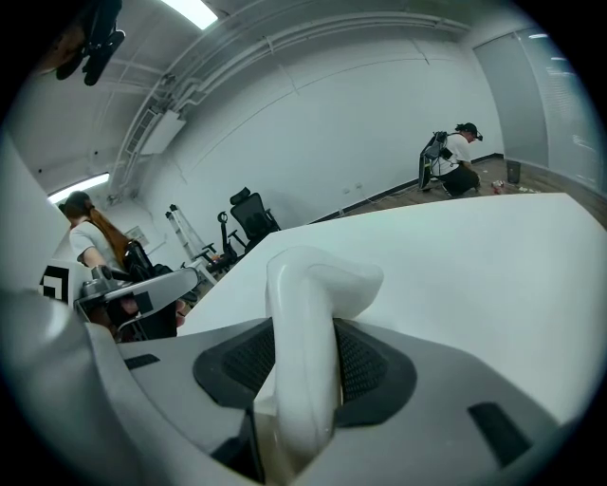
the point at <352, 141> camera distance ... 1.83 m
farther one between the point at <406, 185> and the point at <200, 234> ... the point at <200, 234>
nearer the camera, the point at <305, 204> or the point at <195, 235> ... the point at <305, 204>
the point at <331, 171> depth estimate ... 2.09 m
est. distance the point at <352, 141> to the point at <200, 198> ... 2.90 m
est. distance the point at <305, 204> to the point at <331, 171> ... 0.69 m
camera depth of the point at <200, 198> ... 2.38 m
